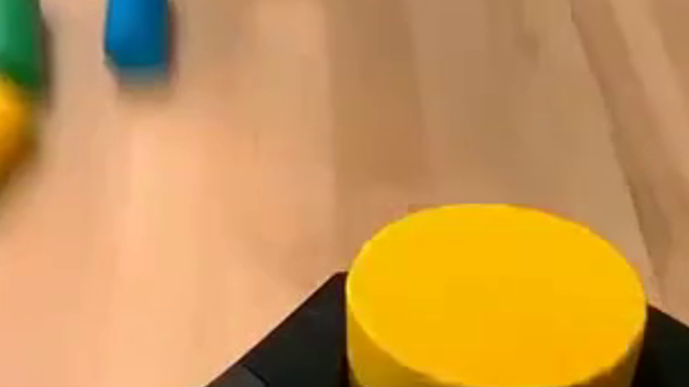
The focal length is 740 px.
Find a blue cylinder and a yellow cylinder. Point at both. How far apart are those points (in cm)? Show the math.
Blue cylinder: pixel (137, 10), depth ≈ 35.4 cm
Yellow cylinder: pixel (495, 297), depth ≈ 7.5 cm
Gap across the image ≈ 16.0 cm
Depth gap = 35.4 − 7.5 = 27.9 cm
Straight-line distance = √(gap across the image² + depth gap²) = √(16.0² + 27.9²) = 32.2 cm
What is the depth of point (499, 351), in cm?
6.9
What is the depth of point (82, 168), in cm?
33.7
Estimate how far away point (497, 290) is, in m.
0.07
